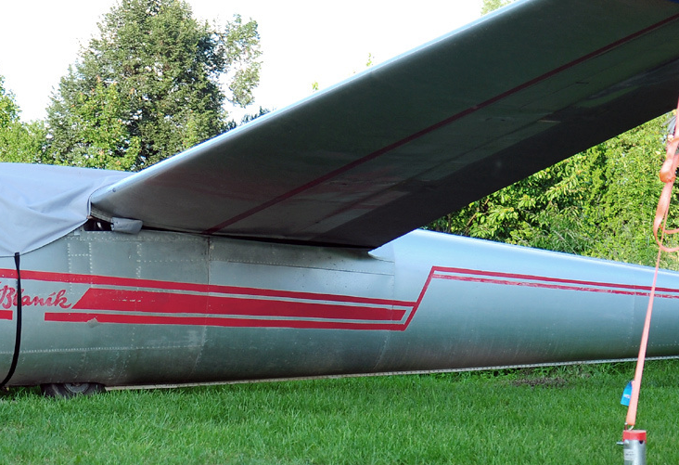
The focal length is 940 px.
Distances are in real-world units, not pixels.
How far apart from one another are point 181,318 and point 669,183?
12.6ft

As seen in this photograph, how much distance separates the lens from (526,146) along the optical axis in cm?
655

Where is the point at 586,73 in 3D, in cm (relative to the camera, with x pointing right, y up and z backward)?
(139, 89, -549)

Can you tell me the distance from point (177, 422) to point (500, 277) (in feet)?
12.5

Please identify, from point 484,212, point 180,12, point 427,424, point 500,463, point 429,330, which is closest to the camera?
point 500,463

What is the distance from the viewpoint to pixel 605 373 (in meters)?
9.12

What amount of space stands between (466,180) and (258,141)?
1.85 meters

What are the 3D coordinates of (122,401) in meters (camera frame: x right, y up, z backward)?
(-1.47, -1.14, -6.19)

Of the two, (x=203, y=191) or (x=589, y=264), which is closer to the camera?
(x=203, y=191)

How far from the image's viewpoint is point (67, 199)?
21.8 ft

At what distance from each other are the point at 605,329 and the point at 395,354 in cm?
211

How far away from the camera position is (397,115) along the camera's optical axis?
5.72 metres

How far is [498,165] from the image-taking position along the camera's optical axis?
6846 mm

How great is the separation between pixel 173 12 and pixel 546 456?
36.8 metres

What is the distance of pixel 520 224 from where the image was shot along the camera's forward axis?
13.9 meters

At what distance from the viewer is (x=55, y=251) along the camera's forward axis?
6.40m

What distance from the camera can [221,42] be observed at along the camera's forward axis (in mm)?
41385

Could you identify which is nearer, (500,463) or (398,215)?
(500,463)

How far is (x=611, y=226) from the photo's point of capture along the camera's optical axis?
57.1 ft

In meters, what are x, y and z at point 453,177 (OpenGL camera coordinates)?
(0.81, 0.39, -6.88)

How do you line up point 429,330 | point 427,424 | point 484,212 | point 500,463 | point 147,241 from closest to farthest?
point 500,463 < point 427,424 < point 147,241 < point 429,330 < point 484,212

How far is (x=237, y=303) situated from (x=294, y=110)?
208 cm
